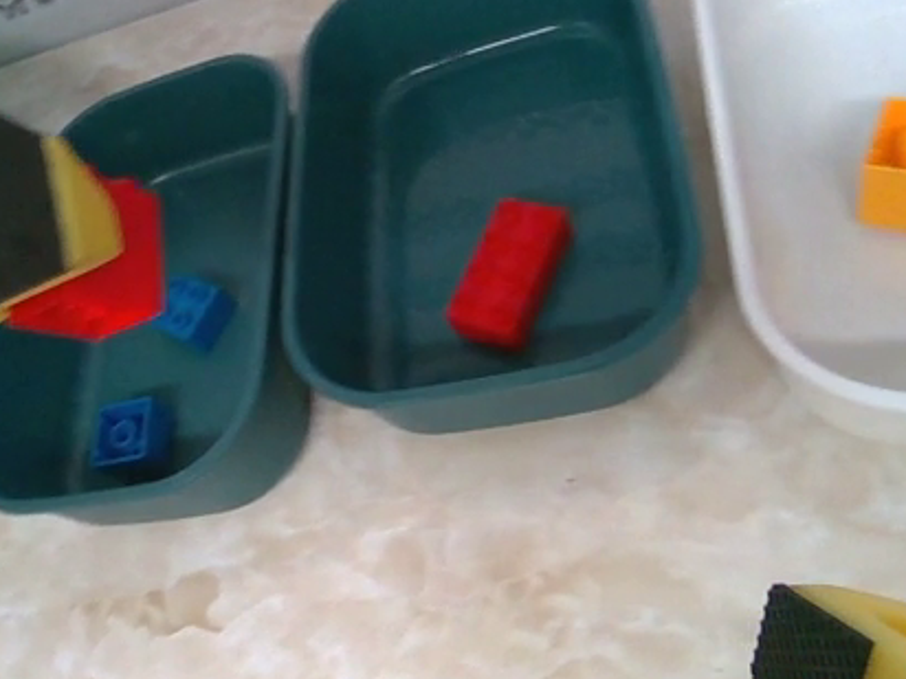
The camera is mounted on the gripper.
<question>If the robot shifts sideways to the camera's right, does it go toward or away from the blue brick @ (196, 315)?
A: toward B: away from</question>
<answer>B</answer>
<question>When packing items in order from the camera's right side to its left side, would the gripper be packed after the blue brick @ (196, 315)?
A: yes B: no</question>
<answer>B</answer>
